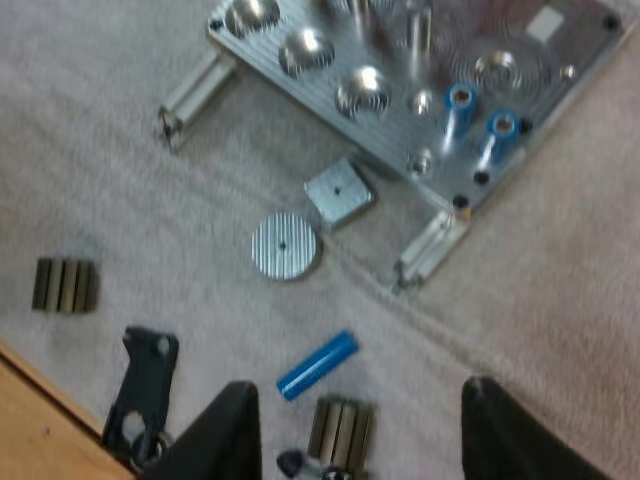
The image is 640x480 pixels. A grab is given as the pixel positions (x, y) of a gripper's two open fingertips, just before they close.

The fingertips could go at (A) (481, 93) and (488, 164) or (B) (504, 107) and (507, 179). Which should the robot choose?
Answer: B

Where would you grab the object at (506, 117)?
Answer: [[469, 142], [521, 142]]

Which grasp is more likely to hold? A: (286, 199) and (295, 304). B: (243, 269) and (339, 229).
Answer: A

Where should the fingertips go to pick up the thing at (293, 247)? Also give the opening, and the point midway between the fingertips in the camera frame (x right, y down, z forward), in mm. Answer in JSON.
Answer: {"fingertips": [[284, 211], [292, 292]], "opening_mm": 64, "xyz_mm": [-30, 1, 463]}

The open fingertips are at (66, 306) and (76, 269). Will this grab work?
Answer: No

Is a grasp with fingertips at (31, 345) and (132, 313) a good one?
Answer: No

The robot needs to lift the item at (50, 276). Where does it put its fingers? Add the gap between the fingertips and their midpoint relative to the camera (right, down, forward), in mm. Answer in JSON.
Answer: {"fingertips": [[58, 340], [84, 236]], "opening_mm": 82, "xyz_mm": [-199, 30, 476]}

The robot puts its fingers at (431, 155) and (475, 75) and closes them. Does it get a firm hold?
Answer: Yes

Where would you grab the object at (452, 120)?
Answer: [[428, 147], [485, 86]]

